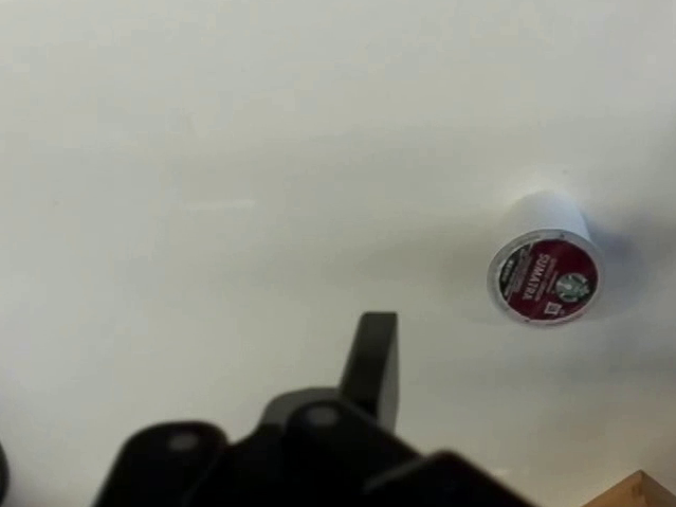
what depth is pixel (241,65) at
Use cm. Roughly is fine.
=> approx. 34 centimeters
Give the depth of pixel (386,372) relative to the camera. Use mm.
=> approx. 135 millimeters
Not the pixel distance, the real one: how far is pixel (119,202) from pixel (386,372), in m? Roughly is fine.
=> approx. 0.28 meters
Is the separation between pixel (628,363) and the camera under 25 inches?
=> yes
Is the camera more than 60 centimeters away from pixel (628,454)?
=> no
